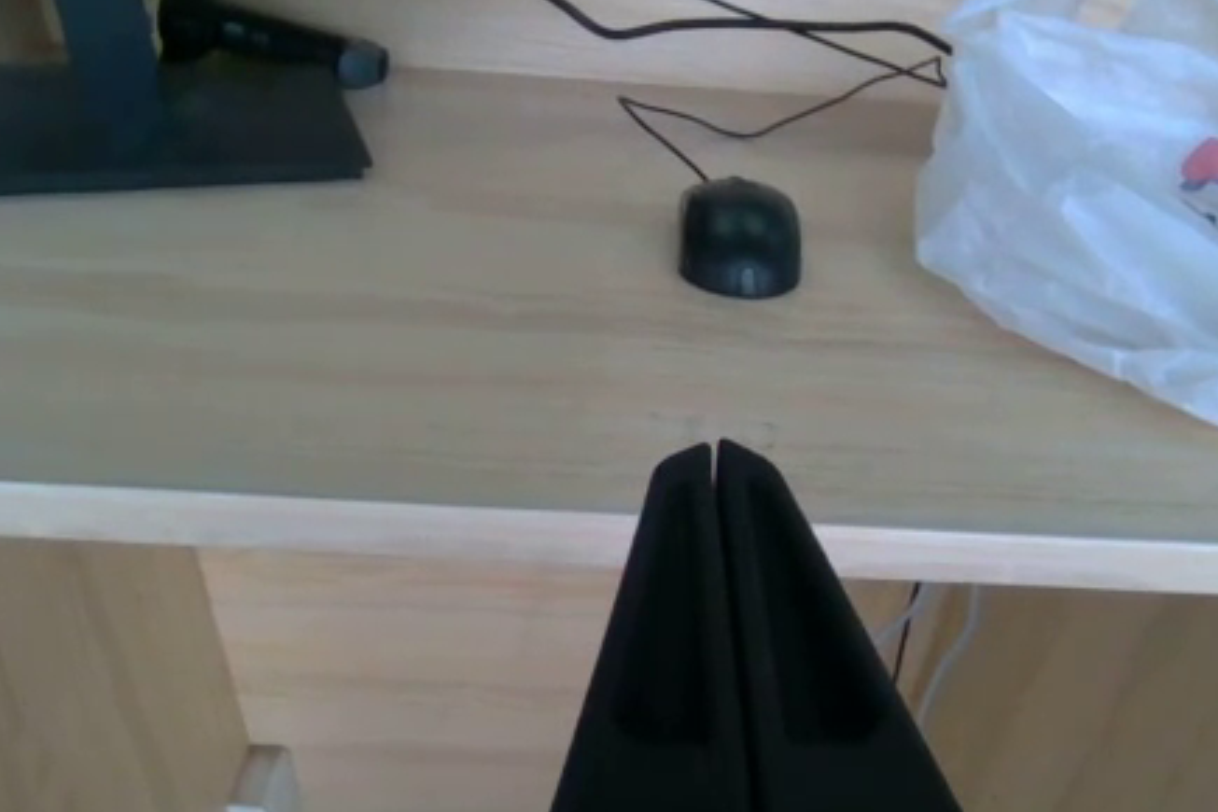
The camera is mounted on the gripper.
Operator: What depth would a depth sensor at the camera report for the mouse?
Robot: 37.2 centimeters
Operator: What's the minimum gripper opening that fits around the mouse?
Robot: 4.9 centimeters
